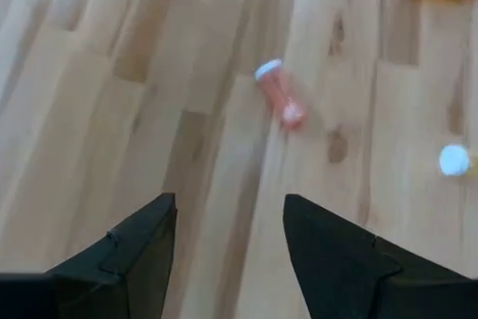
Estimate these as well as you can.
Input: Reading the photo as a north-up map, which of the pink-red bottle @ (272, 77) or the white cap @ (454, 156) would you reach first when walking in from its southern edge? Answer in JSON.
Output: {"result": "the white cap"}
Input: To drag a cursor across this photo from the white cap @ (454, 156) to the pink-red bottle @ (272, 77), which way would you move the mouse, right or left? Answer in JSON.
Output: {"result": "left"}
Input: Which of the pink-red bottle @ (272, 77) or the white cap @ (454, 156) could be slid right, as the camera sees it, without getting any closer to the other? Answer in JSON.
Output: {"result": "the white cap"}
Input: Sorting the white cap @ (454, 156) and the pink-red bottle @ (272, 77) by pixel row counted from the top, largest first, which ends up first in the list: the white cap @ (454, 156) or the pink-red bottle @ (272, 77)? Answer in JSON.
Output: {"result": "the white cap"}
